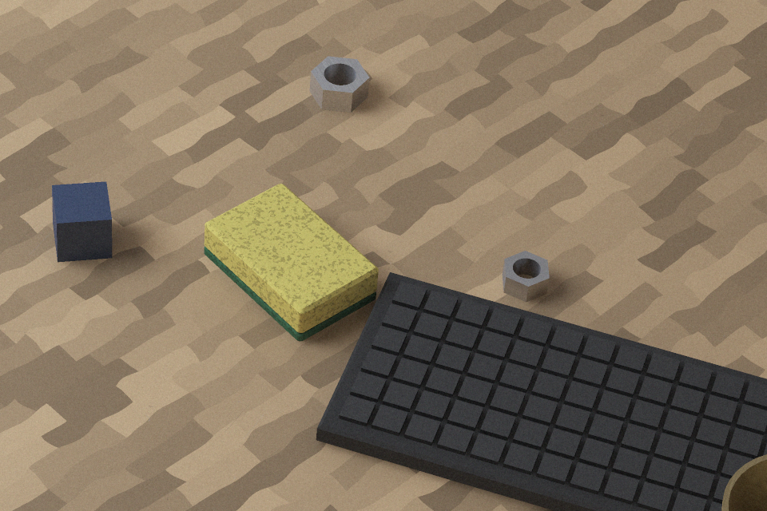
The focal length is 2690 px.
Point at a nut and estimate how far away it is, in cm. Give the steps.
Position in the image: (528, 267)
Edges: (502, 276), (549, 276)
Size in the image = 549 - 502 = 47 px
True size ~ 2.7 cm
Distance = focal length * true size / size in the image = 2690 * 2.7 / 47 = 154.5 cm
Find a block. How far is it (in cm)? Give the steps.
Position in the image: (81, 221)
Edges: (79, 184), (84, 259)
Size in the image = sqrt((84 - 79)**2 + (259 - 184)**2) = 75 px
True size ~ 4.4 cm
Distance = focal length * true size / size in the image = 2690 * 4.4 / 75 = 157.8 cm
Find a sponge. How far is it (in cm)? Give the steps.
Position in the image: (291, 262)
Edges: (234, 208), (348, 314)
Size in the image = sqrt((348 - 234)**2 + (314 - 208)**2) = 156 px
True size ~ 9.4 cm
Distance = focal length * true size / size in the image = 2690 * 9.4 / 156 = 162.1 cm
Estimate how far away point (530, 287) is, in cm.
157.5
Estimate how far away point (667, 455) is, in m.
1.484
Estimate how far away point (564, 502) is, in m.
1.463
